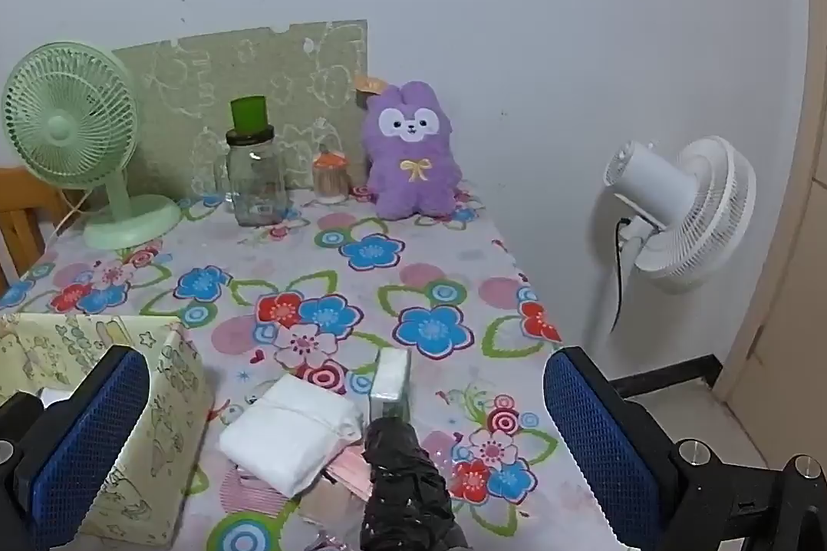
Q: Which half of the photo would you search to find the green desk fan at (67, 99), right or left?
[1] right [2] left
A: [2] left
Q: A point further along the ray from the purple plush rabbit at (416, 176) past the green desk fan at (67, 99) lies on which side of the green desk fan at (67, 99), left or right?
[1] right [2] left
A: [2] left
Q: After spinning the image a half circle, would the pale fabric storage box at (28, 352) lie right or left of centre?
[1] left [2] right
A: [2] right
